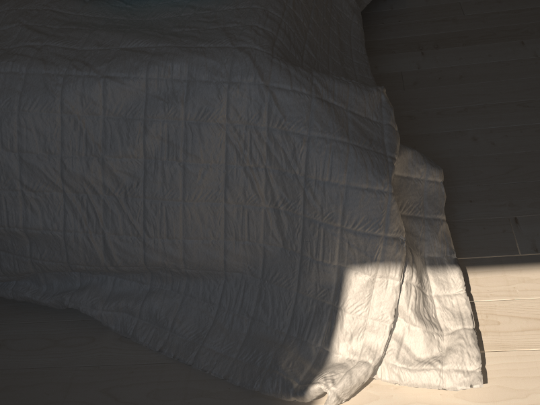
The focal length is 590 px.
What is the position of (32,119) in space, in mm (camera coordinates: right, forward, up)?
(-457, 1155, 161)

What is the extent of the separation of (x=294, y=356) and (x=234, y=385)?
0.42ft

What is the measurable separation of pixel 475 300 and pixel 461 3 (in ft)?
4.38

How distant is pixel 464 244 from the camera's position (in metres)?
1.32

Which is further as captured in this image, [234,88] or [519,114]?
[519,114]

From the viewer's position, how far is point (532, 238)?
1.29m

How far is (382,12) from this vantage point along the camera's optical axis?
2.18 metres

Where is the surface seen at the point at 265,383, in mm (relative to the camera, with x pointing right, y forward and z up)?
(-7, 1147, -331)

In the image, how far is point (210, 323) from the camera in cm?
127

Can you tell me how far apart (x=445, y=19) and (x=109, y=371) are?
159cm

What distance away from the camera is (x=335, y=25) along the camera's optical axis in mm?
1539

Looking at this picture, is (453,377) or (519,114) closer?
(453,377)

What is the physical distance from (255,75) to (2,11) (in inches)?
26.6

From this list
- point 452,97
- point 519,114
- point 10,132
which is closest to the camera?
point 10,132

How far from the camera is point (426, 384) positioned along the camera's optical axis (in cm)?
107

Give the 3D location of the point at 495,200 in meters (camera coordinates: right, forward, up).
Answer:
(0.53, 1.39, 0.00)

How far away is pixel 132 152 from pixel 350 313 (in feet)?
1.69

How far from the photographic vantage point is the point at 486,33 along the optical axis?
193 cm

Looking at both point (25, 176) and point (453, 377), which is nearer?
point (453, 377)

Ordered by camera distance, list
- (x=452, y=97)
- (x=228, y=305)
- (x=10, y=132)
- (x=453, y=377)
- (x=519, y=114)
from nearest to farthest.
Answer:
(x=453, y=377) < (x=10, y=132) < (x=228, y=305) < (x=519, y=114) < (x=452, y=97)

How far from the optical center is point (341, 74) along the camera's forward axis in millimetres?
1345

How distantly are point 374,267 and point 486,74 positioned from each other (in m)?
0.96

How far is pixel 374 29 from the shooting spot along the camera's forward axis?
209 cm
